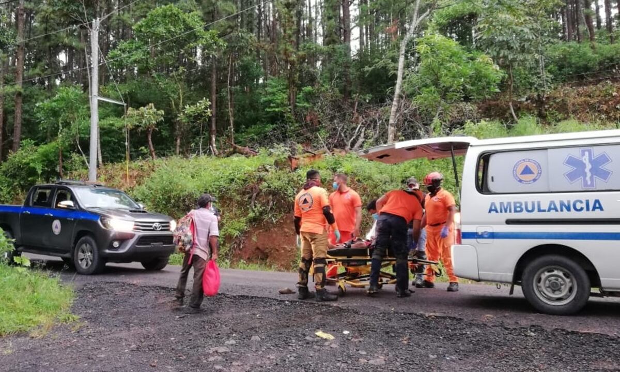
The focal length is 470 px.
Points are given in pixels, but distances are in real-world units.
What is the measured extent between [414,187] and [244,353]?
3.76 m

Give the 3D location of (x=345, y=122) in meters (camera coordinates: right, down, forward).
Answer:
(1.69, -3.00, 22.44)

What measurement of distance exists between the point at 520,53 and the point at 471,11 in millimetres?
5022

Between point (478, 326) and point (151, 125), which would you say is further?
point (151, 125)

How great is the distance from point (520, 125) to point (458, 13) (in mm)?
9550

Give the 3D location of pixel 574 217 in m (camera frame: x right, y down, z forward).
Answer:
(3.10, 0.37, 5.51)

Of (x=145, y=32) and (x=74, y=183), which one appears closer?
(x=74, y=183)

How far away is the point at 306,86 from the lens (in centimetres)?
2677

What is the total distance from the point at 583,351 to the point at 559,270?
4.79 ft

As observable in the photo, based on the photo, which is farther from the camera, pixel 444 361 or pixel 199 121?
pixel 199 121

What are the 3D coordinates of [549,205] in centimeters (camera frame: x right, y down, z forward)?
(288, 24, 564)

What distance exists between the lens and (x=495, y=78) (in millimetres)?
15695

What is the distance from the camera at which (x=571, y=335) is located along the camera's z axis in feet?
15.6

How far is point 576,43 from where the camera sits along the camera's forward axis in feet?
86.3

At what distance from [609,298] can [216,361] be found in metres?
6.04

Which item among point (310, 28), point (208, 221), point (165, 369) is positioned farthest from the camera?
point (310, 28)

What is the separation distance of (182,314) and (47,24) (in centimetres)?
3512

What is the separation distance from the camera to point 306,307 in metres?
6.41

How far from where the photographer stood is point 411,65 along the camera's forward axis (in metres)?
21.7

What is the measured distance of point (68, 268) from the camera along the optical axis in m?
10.8

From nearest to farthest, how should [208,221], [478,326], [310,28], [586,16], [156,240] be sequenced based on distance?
[478,326] < [208,221] < [156,240] < [586,16] < [310,28]

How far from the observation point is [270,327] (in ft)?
18.0

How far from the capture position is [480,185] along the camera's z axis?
241 inches
